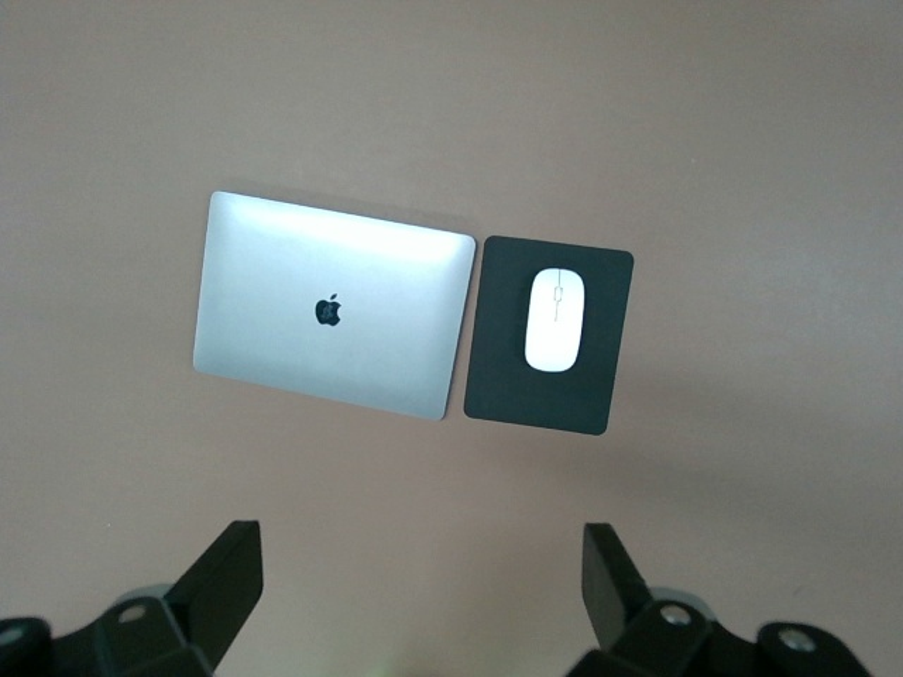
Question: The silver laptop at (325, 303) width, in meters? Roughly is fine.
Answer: 0.21 m

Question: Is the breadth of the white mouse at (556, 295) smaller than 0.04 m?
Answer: nope

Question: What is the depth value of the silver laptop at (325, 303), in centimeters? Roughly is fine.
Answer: 62 cm

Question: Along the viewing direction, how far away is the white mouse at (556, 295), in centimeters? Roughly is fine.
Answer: 59 cm

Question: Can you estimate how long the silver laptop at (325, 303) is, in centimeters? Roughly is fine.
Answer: 30 cm

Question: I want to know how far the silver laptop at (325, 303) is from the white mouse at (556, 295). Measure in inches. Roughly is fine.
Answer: 10 in

